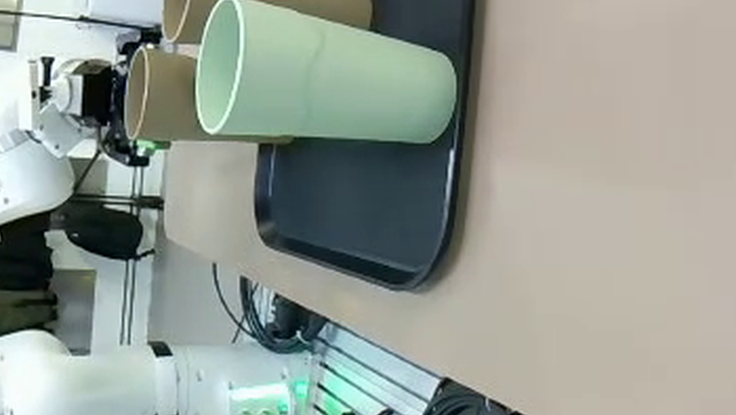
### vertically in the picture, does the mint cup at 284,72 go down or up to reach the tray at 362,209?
Down.

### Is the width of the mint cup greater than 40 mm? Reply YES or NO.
YES.

